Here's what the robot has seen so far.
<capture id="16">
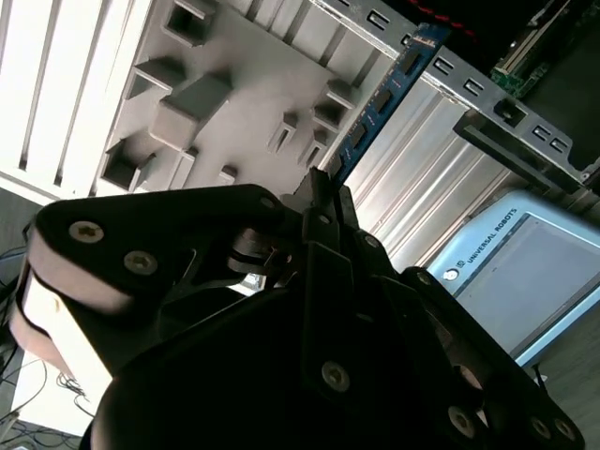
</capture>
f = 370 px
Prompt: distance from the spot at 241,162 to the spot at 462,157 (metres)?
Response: around 0.24 metres

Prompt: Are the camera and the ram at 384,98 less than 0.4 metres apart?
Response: yes

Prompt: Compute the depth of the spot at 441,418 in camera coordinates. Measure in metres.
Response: around 0.07 metres

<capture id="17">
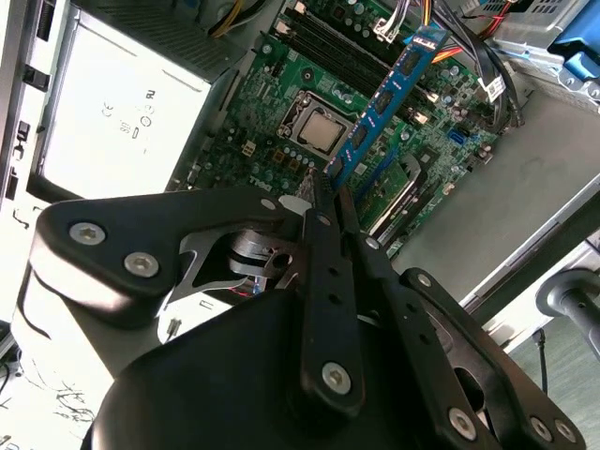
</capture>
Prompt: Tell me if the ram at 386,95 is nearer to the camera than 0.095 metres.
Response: no

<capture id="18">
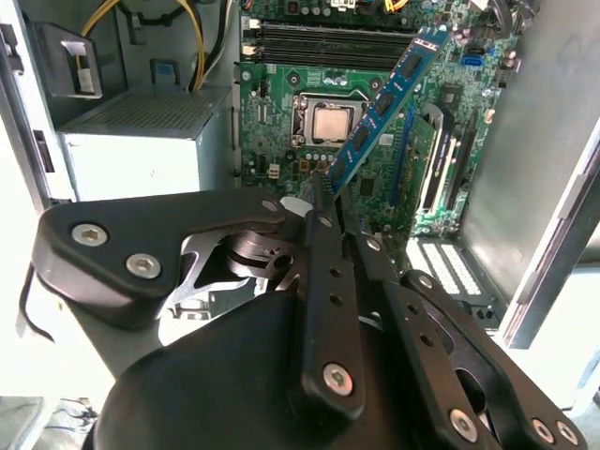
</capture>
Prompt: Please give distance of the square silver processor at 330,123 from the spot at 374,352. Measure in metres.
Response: around 0.30 metres

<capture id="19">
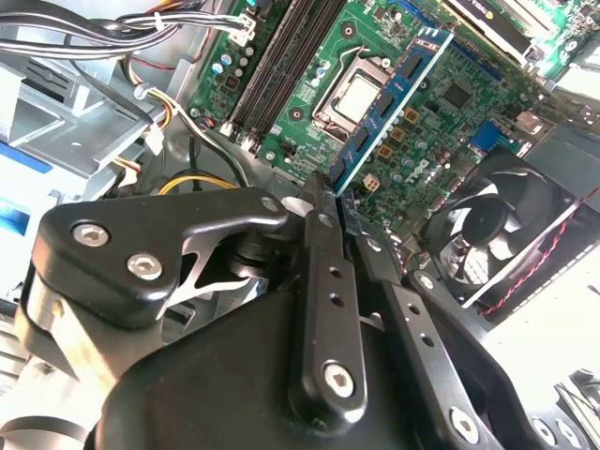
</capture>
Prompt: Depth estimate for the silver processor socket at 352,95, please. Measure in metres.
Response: around 0.30 metres

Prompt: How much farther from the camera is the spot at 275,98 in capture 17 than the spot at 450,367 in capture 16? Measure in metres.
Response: 0.28 metres

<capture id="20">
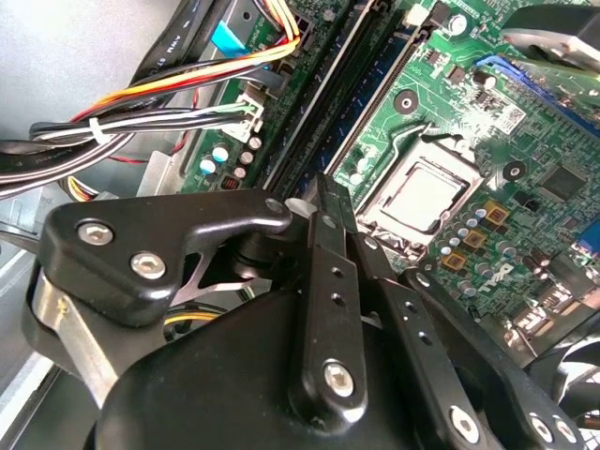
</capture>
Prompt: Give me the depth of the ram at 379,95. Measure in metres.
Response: around 0.17 metres

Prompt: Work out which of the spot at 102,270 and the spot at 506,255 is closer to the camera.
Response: the spot at 102,270

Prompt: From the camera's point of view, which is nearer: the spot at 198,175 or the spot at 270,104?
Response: the spot at 270,104

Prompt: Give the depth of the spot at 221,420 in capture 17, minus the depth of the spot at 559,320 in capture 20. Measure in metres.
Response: -0.19 metres

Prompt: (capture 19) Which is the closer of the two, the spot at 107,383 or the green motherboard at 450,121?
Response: the spot at 107,383

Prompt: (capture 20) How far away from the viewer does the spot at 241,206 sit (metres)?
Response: around 0.11 metres

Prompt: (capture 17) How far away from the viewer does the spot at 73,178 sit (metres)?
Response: around 0.25 metres

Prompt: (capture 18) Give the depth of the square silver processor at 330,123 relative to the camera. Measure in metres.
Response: around 0.35 metres

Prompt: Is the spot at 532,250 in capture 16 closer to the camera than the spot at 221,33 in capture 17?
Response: no

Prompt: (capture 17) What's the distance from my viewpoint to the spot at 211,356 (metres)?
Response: around 0.07 metres

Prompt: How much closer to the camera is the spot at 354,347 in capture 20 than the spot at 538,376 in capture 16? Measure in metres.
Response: 1.69 metres

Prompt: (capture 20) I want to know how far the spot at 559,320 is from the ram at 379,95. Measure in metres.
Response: around 0.20 metres

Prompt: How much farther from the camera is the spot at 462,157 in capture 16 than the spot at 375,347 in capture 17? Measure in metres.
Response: 0.32 metres

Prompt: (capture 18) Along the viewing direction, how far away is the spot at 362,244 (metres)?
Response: around 0.13 metres

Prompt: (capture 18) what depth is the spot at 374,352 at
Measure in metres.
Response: around 0.09 metres

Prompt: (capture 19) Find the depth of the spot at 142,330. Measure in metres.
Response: around 0.07 metres

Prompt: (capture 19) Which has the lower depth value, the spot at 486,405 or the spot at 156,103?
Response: the spot at 486,405

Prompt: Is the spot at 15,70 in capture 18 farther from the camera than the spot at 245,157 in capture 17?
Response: no

